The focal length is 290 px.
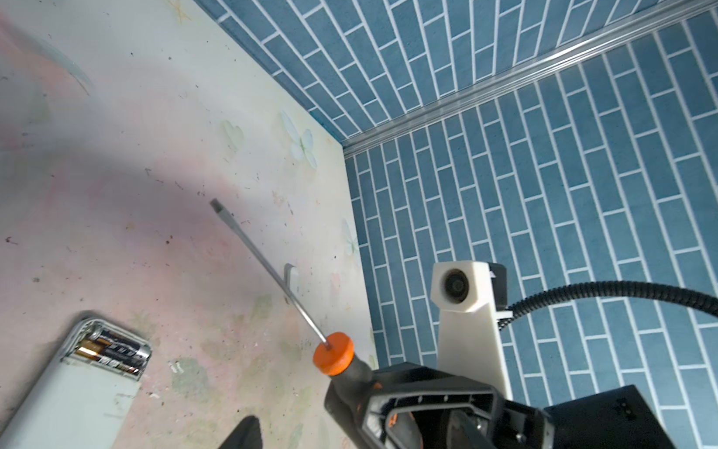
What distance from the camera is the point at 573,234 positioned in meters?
0.612

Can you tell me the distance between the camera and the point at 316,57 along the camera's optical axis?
559mm

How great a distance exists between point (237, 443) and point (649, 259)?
750mm

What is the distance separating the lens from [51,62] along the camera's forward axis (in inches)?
9.06

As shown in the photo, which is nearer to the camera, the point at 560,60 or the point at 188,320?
the point at 188,320

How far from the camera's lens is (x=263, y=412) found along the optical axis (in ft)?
1.041

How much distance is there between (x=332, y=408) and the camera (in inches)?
4.73

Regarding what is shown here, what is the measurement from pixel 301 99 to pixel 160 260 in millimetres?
480

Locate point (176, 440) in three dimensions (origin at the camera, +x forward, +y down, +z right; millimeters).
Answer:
(227, 170, -154)

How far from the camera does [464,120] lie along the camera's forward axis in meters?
0.739

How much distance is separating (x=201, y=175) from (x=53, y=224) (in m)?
0.145

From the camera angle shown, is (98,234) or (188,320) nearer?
(98,234)

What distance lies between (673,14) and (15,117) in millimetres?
946

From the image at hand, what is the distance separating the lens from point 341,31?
20.44 inches

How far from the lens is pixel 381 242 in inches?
30.59

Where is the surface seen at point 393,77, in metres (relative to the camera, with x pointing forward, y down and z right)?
(0.644, -0.279, 0.068)

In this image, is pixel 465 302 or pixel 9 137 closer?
pixel 465 302
